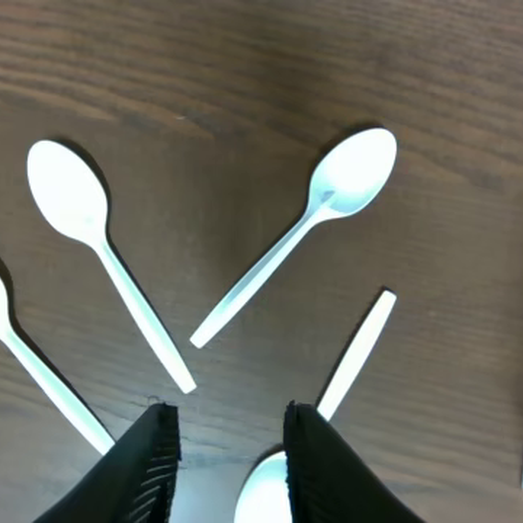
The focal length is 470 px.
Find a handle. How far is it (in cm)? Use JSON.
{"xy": [143, 313], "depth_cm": 27.8}
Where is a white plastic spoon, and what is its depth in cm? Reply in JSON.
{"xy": [353, 169], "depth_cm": 27.8}
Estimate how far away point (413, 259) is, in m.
0.285
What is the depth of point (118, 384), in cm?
27.4
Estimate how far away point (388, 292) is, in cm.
28.2
